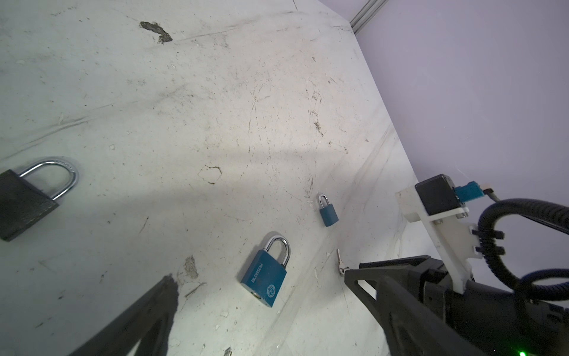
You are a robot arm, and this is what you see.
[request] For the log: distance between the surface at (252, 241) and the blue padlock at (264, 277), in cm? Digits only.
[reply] 3.6
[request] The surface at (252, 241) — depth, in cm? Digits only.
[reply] 21.3
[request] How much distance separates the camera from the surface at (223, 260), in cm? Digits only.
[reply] 19.0
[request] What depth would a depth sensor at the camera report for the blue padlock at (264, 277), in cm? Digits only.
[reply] 19.1
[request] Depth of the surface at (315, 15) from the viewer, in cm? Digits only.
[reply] 51.1
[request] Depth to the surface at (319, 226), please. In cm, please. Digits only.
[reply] 27.6
